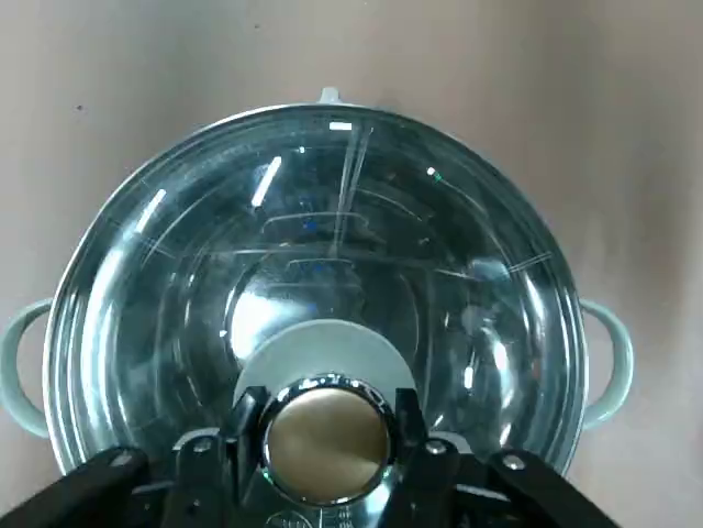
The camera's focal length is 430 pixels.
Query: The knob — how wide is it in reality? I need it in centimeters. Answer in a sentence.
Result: It measures about 3.7 cm.
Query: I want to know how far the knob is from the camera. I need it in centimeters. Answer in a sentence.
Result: I'd estimate 13.5 cm.
